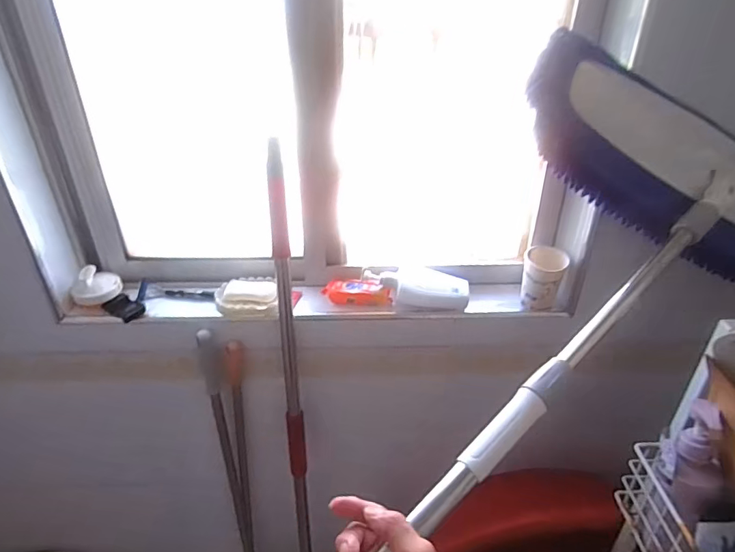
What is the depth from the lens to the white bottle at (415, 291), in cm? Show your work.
Edges: (362, 276), (467, 280)
Actual span across the view ≈ 18.3 cm
Apparent span = √((467 − 362)² + (280 − 276)²) = 105 px
Focal length ≈ 460 px
Depth = focal length × actual span ÷ apparent span = 460 × 18.3 ÷ 105 = 80.2 cm
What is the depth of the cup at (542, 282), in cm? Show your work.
Edges: (545, 245), (545, 310)
Actual span across the view ≈ 11.1 cm
Apparent span = 310 − 245 = 65 px
Depth = focal length × actual span ÷ apparent span = 460 × 11.1 ÷ 65 = 78.6 cm
